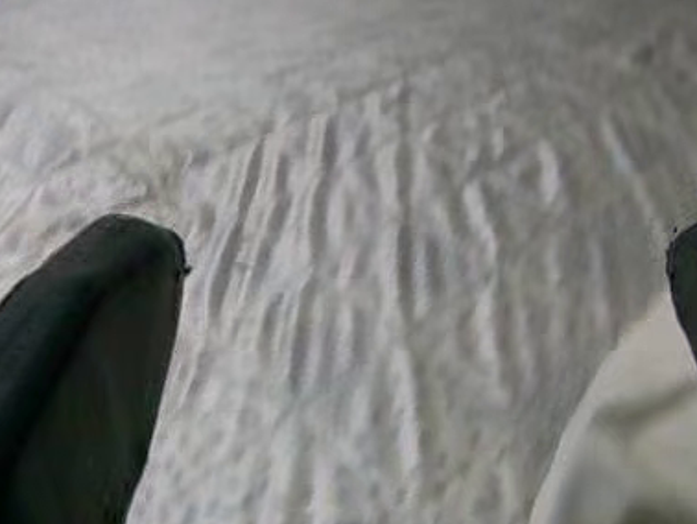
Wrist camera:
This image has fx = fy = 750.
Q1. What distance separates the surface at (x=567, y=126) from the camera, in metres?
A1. Somewhere near 0.719 m.

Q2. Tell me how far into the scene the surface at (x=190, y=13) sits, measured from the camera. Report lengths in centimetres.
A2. Roughly 96.3 cm.

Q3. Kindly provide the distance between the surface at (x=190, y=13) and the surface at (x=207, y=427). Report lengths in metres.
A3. Somewhere around 0.657 m.

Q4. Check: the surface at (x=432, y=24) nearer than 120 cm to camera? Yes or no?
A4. Yes.

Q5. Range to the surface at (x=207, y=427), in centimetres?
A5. I'd estimate 47.7 cm.

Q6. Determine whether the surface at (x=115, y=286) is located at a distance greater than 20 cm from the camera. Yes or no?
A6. No.

